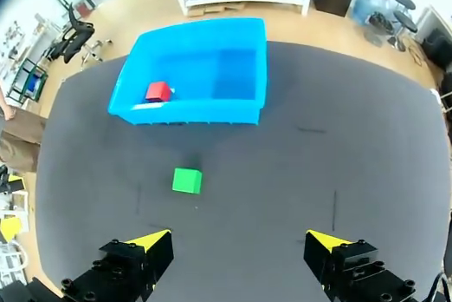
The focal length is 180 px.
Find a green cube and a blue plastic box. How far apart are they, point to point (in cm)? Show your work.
Green cube: pixel (188, 180), depth ≈ 23.0 cm
Blue plastic box: pixel (211, 61), depth ≈ 28.2 cm
Difference in the image plane ≈ 20.7 cm
Depth difference = 28.2 − 23.0 = 5.2 cm
Distance = √(difference in the image plane² + depth difference²) = √(20.7² + 5.2²) = 21.3 cm
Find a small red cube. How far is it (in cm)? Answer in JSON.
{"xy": [159, 91], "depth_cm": 24.8}
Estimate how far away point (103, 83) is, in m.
0.307
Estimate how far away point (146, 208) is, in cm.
25.7
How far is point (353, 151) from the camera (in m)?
0.249
